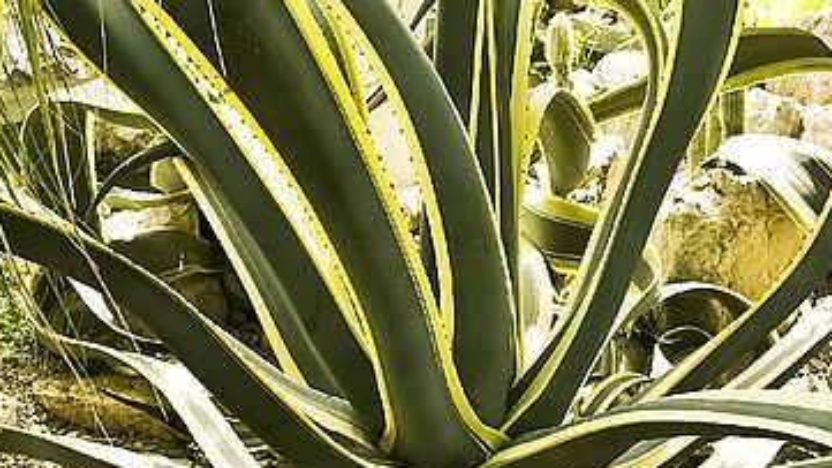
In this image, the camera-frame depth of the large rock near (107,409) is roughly 3.66 m.
